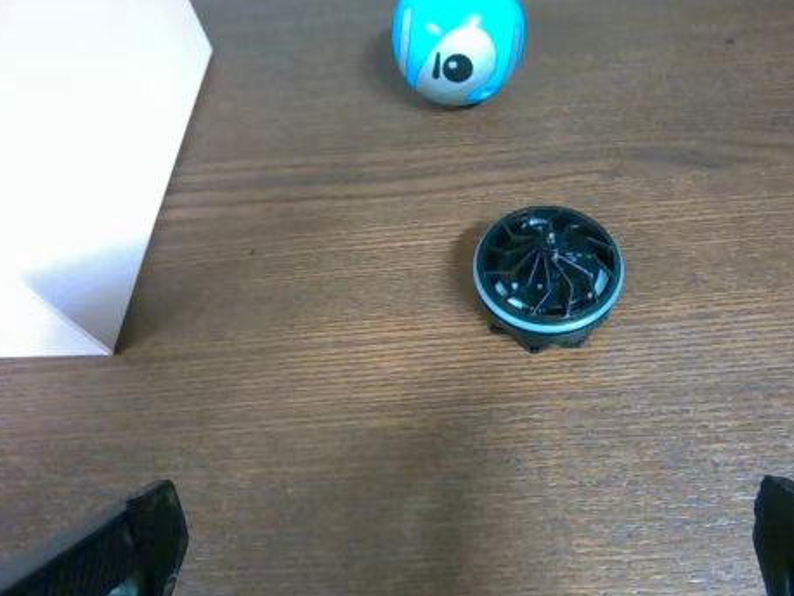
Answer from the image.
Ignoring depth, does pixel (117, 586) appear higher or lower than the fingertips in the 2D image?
lower

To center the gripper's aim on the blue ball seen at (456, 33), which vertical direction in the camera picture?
up

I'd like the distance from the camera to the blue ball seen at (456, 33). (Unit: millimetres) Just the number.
231

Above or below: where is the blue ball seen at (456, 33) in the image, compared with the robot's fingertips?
above

